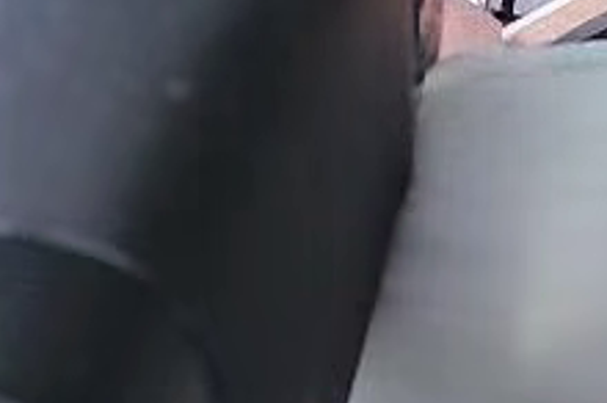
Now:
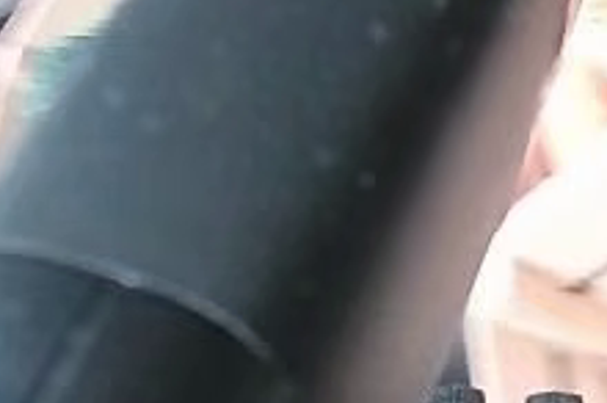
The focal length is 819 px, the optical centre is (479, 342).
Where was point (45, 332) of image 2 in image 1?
on the gripper
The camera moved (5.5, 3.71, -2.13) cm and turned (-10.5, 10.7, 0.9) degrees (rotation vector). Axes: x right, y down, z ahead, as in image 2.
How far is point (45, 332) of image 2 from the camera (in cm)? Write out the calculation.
Same point in image 1: it moves with the camera, so can't triangulate
Depth by eye: about 5.4 cm
